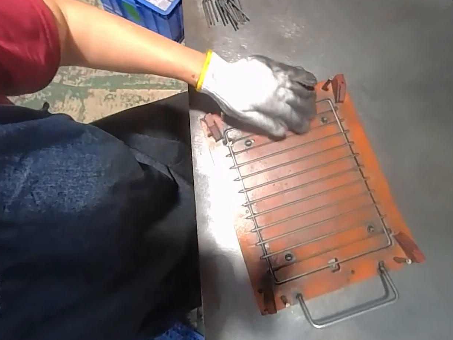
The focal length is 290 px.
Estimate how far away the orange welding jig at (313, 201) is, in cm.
43.4
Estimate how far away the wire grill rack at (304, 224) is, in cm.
43.3
